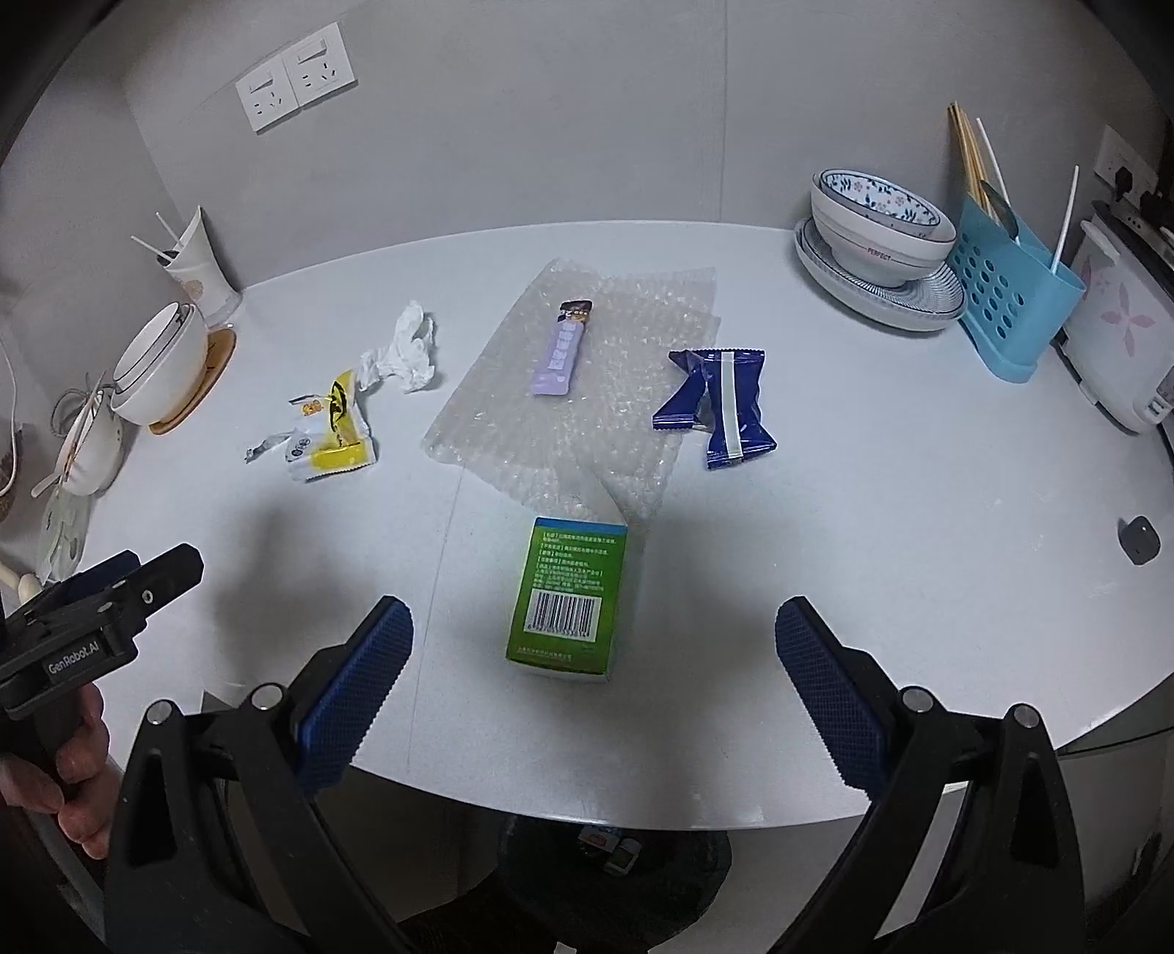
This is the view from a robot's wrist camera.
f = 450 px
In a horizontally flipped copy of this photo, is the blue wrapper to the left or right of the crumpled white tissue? Left
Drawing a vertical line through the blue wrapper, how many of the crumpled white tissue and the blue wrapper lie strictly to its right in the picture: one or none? None
